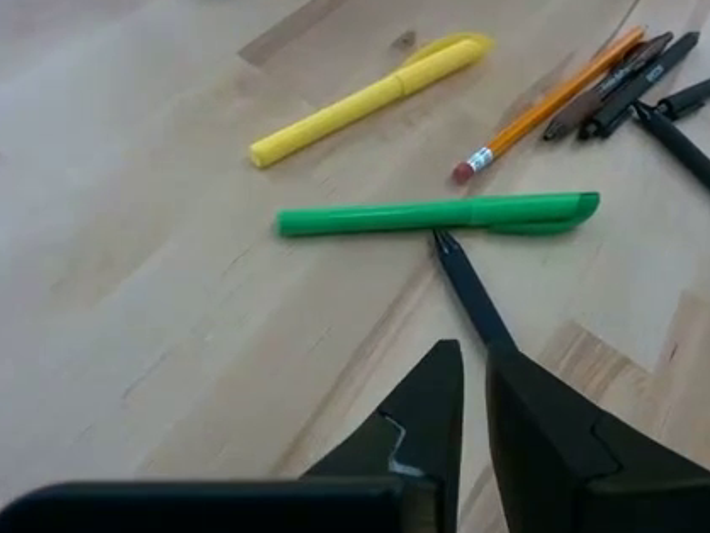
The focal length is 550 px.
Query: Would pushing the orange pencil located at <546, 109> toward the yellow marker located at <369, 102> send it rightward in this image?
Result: No
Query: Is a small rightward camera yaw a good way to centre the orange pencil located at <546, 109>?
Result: Yes
